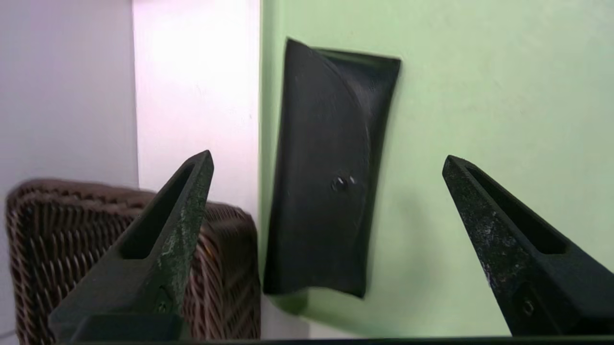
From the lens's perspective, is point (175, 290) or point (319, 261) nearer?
point (175, 290)

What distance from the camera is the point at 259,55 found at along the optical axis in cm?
24.1

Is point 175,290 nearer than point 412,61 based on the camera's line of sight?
Yes

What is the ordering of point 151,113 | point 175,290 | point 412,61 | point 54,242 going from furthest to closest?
point 151,113 > point 54,242 > point 412,61 > point 175,290

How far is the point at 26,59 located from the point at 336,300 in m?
0.302

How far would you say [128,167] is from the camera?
32.2cm

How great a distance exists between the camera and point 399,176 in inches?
8.02

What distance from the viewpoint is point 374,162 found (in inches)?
7.42

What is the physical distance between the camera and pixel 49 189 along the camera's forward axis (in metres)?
0.210

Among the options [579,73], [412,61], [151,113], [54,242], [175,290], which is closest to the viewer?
[175,290]

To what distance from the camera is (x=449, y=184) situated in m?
0.118

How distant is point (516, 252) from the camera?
0.079 m

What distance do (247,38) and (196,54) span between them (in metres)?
0.059

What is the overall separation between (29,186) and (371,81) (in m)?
0.256

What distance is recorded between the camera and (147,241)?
0.081 m

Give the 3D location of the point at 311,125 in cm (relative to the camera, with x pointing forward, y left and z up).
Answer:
(18.8, -0.3, 2.9)

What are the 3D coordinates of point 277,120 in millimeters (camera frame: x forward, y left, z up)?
(243, 23, 42)

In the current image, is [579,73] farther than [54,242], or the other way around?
[54,242]

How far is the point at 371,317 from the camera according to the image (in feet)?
0.724

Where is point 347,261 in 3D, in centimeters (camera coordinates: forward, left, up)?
(19.9, -2.6, -5.6)

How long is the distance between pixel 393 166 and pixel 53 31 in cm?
29.0

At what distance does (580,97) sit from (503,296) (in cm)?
13.4

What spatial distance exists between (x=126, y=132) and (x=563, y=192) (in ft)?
1.183
